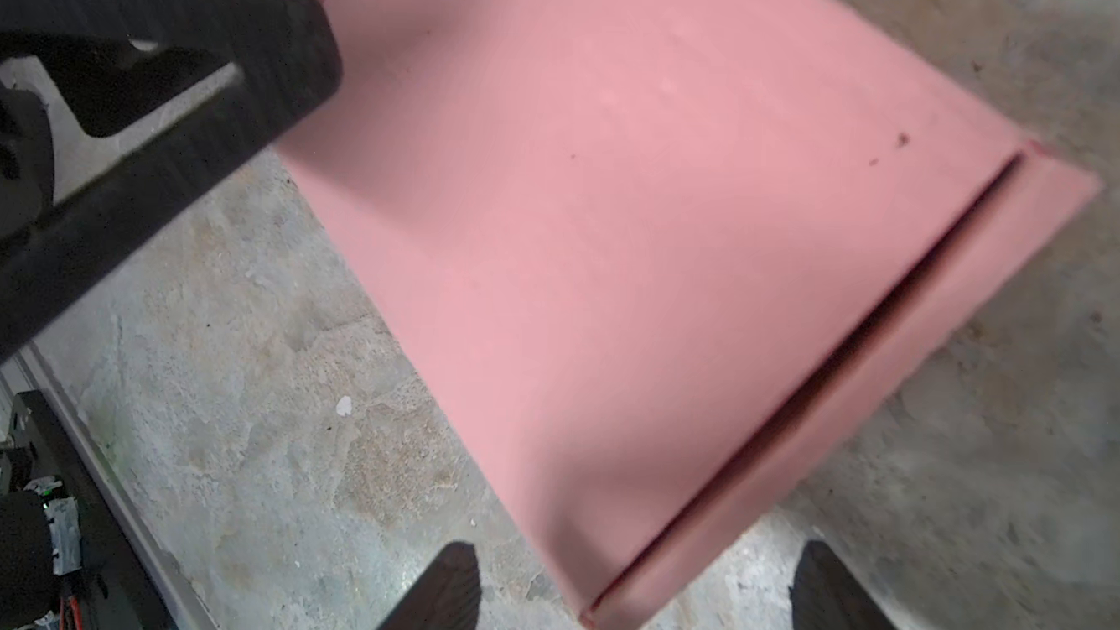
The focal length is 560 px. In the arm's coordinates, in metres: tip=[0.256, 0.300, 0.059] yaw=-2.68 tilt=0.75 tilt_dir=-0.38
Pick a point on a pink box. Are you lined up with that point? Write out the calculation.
Pink box: pixel (667, 208)
Spot straight below the gripper: (625, 570)
Error right in the picture ≈ 0.008 m
Error up in the picture ≈ 0.057 m
Picture right, in the arm's axes = (cos(yaw), sin(yaw)) = (cos(-2.68), sin(-2.68)) = (-0.895, -0.445)
Picture up, in the arm's axes = (-sin(yaw), cos(yaw)) = (0.445, -0.895)
Move = error right × picture right + error up × picture up = 0.008 × (-0.895, -0.445) + 0.057 × (0.445, -0.895) = (0.018, -0.055) m
Goal = tip + move = (0.256, 0.300) + (0.018, -0.055) = (0.274, 0.245) m
Distance to move = √(0.018² + (-0.055)²) = 0.058 m
Lined up (within 0.02 m)? 0.058 ≥ 0.02, so no
